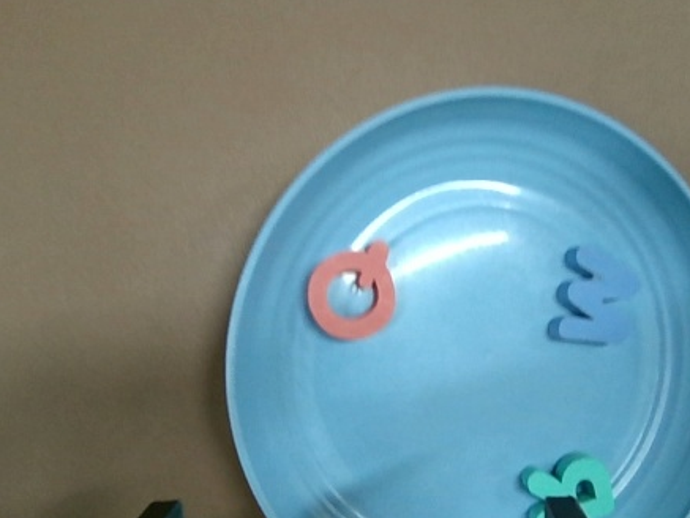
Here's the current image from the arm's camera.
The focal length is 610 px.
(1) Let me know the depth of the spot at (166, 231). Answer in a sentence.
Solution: Its depth is about 22.6cm.
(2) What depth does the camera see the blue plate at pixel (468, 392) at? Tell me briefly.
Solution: 23.1cm or so.
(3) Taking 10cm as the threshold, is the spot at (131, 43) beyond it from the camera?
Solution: Yes.
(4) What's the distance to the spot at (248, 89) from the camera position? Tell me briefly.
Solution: Somewhere near 23.2cm.
